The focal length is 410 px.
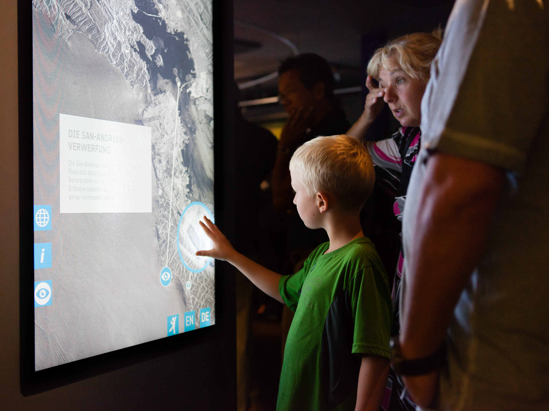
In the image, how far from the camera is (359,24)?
1512 millimetres

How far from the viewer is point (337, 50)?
5.16 feet

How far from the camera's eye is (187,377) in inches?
43.6

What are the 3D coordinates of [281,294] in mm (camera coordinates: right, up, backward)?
(18, -249, -1160)

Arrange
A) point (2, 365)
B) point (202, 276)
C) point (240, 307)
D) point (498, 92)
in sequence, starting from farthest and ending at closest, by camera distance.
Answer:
point (240, 307), point (202, 276), point (2, 365), point (498, 92)

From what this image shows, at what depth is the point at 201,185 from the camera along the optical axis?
1135 millimetres

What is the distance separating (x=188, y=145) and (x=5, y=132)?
45 centimetres

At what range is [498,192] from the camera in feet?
1.51

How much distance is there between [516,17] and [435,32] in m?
0.88

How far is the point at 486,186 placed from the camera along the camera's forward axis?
0.45 m

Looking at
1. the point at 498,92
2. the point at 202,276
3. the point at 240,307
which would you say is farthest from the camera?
the point at 240,307

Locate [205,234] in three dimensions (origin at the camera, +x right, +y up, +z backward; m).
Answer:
(-0.19, -0.08, -1.14)

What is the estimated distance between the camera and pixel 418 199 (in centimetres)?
49

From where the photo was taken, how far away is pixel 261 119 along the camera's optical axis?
1816 mm

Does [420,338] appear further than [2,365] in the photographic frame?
No

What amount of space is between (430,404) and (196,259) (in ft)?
2.37

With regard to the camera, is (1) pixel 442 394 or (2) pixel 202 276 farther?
(2) pixel 202 276

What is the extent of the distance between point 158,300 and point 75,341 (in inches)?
8.6

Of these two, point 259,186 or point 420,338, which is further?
point 259,186

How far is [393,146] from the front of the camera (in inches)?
54.1

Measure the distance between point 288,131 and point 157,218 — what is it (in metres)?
0.85

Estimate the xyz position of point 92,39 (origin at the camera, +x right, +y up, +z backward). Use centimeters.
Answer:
(-39, 35, -88)

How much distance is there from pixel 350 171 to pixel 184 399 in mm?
743
